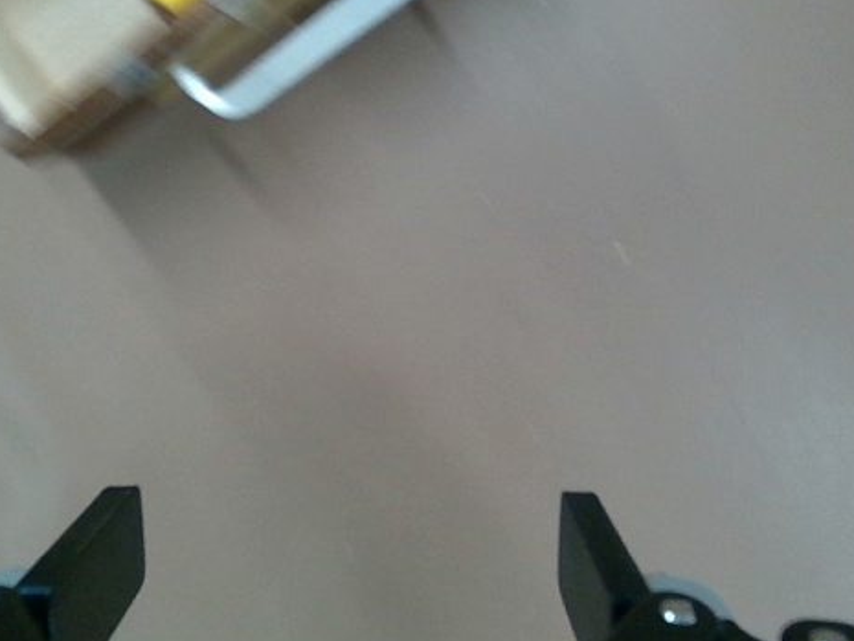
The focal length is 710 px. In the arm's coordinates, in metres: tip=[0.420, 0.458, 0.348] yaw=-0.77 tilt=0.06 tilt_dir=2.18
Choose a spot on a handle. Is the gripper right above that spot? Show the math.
Handle: pixel (348, 17)
Spot straight below the gripper: (413, 280)
Offset right in the image ≈ -0.025 m
Offset up in the image ≈ 0.153 m
Image right, in the arm's axes = (cos(yaw), sin(yaw)) = (cos(-0.77), sin(-0.77)) = (0.718, -0.696)
Image up, in the arm's axes = (-sin(yaw), cos(yaw)) = (0.696, 0.718)
Move = offset right × image right + offset up × image up = -0.025 × (0.718, -0.696) + 0.153 × (0.696, 0.718) = (0.089, 0.127) m
Target = tip + move = (0.420, 0.458) + (0.089, 0.127) = (0.509, 0.585) m
Length of the move = √(0.089² + 0.127²) = 0.155 m
Lined up (within 0.02 m)? 0.155 ≥ 0.02, so no
